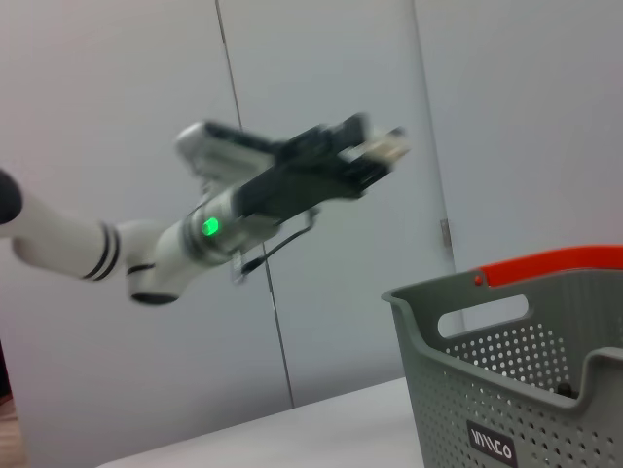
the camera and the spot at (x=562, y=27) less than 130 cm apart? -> yes
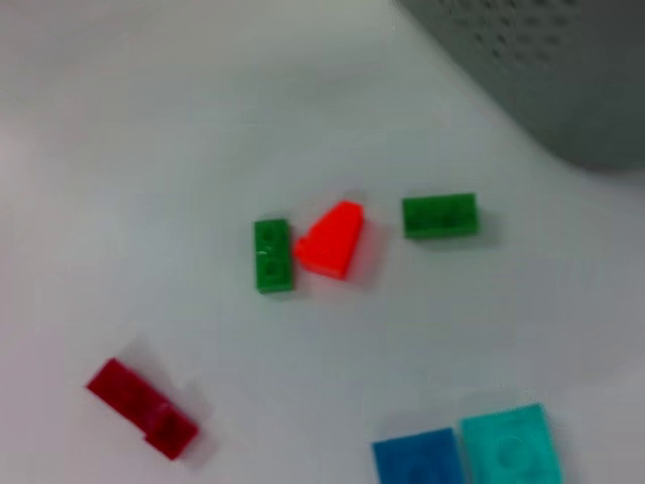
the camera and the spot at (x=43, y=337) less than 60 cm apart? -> yes
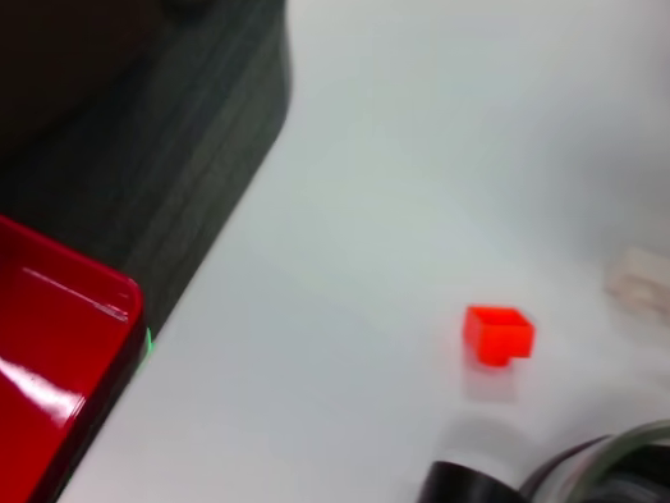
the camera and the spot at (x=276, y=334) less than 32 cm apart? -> yes
